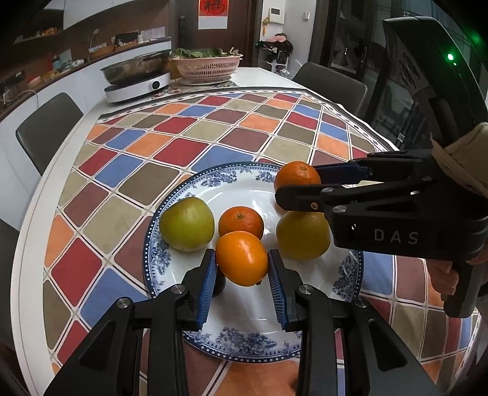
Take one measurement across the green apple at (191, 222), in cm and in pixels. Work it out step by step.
Physical span ≈ 4.7 cm
Edges: (166, 242), (210, 209)
Apparent span = √((210 − 166)² + (242 − 209)²) = 55 px
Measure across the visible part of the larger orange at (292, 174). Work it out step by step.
Physical span ≈ 3.4 cm
Edges: (275, 177), (316, 171)
Apparent span = √((316 − 275)² + (177 − 171)²) = 41 px
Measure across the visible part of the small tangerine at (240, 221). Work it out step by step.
Physical span ≈ 4.0 cm
Edges: (218, 220), (264, 224)
Apparent span = √((264 − 218)² + (224 − 220)²) = 46 px
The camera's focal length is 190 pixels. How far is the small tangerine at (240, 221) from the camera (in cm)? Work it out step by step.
Distance = focal length × physical span / apparent span = 190 × 4.0 / 46 = 16.5 cm
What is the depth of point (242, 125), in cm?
33.3
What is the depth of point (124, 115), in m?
0.382
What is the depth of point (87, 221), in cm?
18.1
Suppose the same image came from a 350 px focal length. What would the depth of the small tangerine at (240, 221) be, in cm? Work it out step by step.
Distance = focal length × physical span / apparent span = 350 × 4.0 / 46 = 30.4 cm
